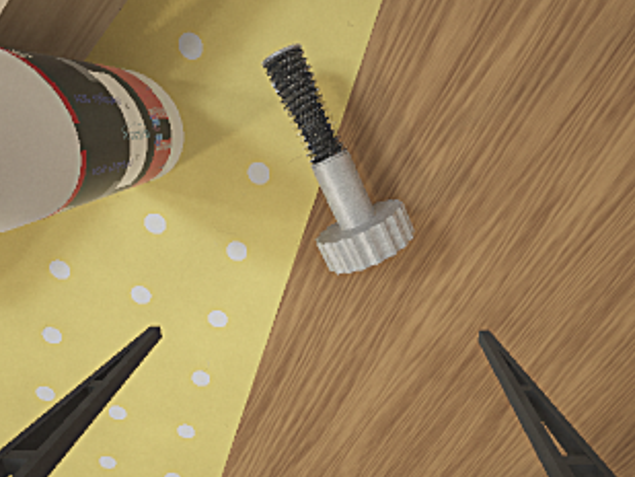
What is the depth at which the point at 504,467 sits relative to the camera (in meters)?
0.27

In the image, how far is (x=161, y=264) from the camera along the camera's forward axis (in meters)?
0.25

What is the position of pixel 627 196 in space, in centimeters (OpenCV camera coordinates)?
(17.3, -2.3, 21.0)

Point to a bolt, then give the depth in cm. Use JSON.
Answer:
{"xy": [338, 175], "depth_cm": 18.8}

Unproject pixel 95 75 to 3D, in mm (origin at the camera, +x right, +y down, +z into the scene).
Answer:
(-82, -61, 167)

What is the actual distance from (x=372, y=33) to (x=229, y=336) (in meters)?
0.19

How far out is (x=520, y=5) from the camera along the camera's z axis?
0.19 m

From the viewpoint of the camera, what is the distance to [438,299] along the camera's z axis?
0.779 ft

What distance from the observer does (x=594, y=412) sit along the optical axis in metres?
0.25

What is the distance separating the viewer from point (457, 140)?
0.690 feet

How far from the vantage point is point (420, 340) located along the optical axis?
0.25 meters

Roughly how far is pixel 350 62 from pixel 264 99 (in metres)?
0.05

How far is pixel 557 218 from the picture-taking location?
21.7 centimetres
